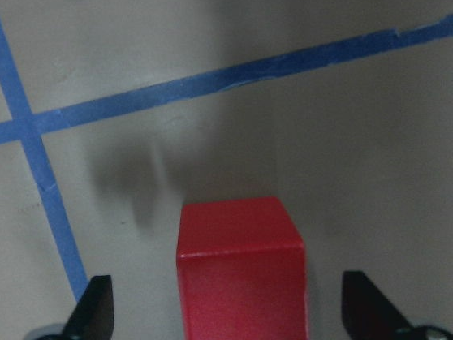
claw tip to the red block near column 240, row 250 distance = 3 centimeters
